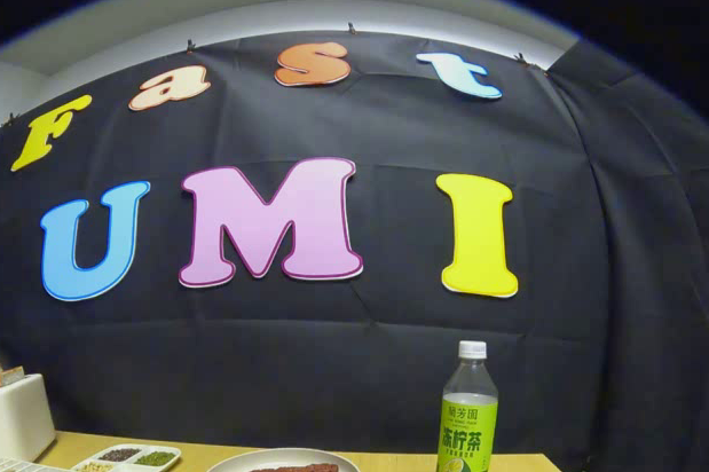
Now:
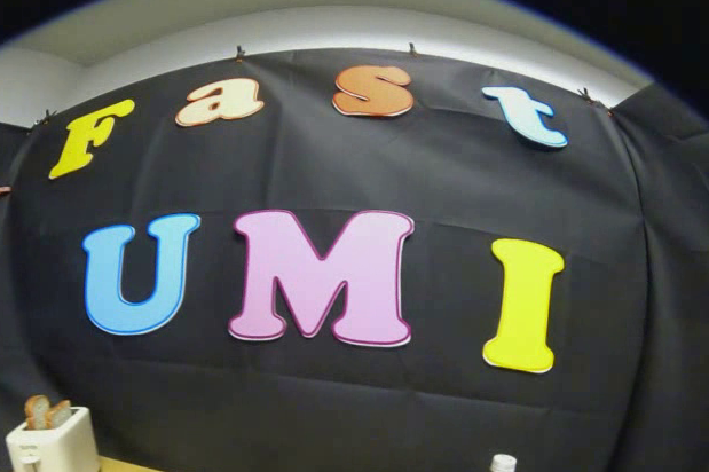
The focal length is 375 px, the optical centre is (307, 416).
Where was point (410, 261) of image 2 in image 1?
[355, 199]
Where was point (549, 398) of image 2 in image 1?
[521, 324]
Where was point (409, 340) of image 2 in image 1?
[362, 271]
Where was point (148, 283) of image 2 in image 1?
[101, 248]
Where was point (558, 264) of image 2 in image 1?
[506, 194]
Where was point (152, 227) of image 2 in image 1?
[105, 197]
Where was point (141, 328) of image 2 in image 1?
[94, 291]
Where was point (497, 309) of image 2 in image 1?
[450, 238]
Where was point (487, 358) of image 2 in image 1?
[447, 283]
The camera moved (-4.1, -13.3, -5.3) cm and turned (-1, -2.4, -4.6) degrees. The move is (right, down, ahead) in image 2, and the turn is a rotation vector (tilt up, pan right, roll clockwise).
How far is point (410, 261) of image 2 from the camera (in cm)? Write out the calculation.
Same point in image 1: (355, 199)
Lens distortion: too large to triangulate
Depth ≈ 62.5 cm
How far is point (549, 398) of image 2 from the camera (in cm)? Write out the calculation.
Same point in image 1: (521, 324)
Lens distortion: too large to triangulate
Depth ≈ 65.5 cm
